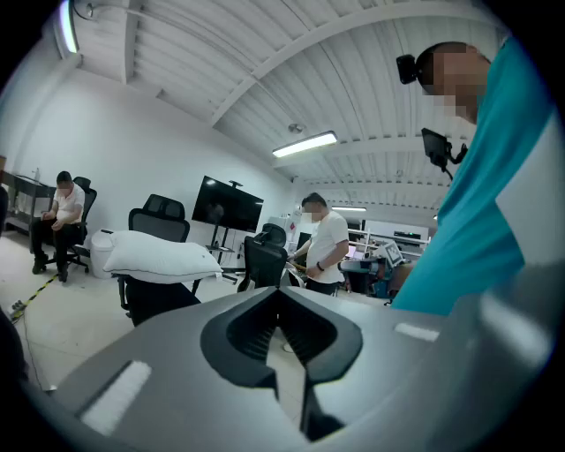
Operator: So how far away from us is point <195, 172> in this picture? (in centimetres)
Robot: 201.9 centimetres
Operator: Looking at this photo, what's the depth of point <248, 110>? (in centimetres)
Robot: 178.3 centimetres
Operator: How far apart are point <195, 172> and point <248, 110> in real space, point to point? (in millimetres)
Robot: 1384 millimetres
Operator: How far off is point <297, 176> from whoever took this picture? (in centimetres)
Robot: 387.8 centimetres
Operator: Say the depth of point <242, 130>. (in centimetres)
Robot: 229.4 centimetres
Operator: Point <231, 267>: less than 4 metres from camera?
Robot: yep
